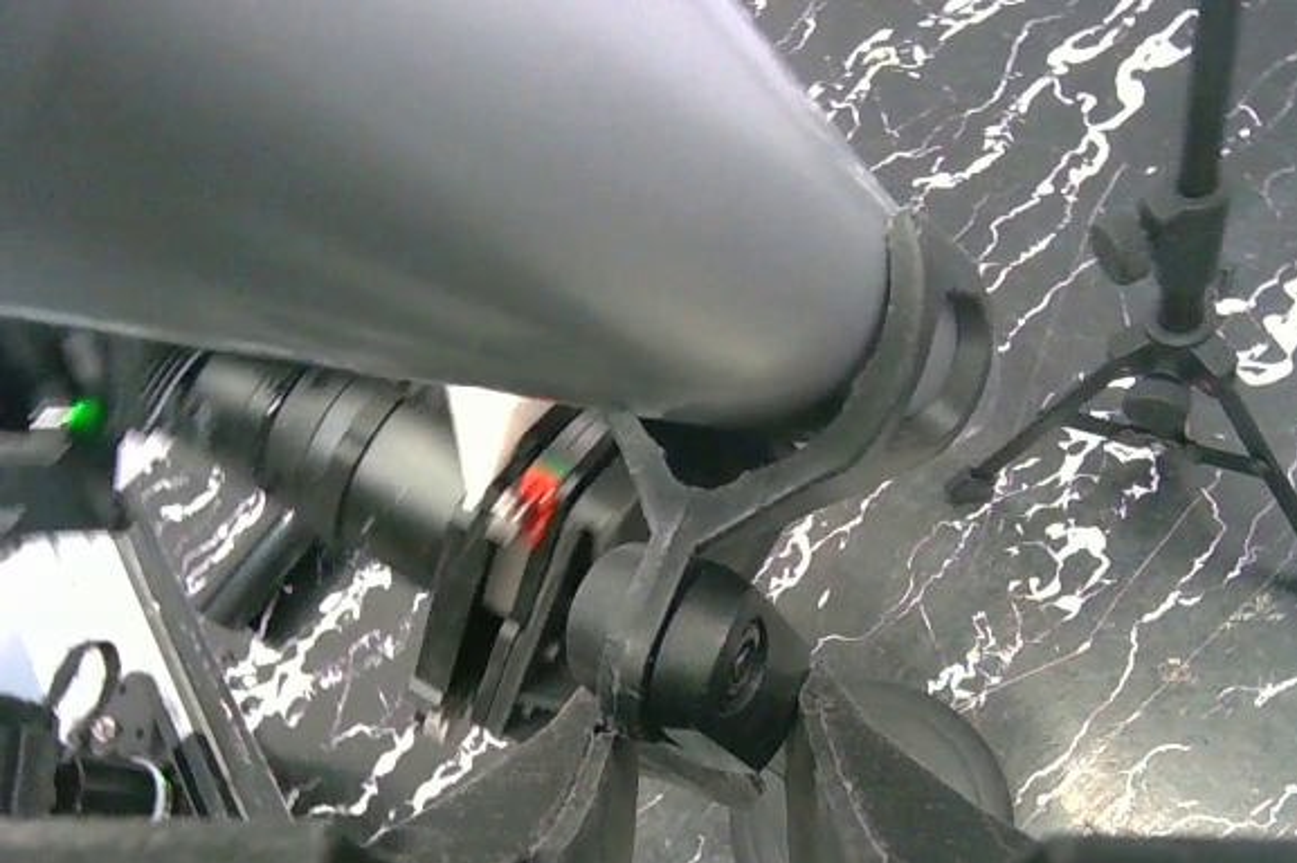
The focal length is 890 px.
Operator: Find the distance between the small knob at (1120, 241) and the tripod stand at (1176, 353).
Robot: 6.8cm
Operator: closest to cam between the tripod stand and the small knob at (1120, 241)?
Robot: the small knob
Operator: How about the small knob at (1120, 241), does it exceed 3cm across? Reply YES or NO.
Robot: NO
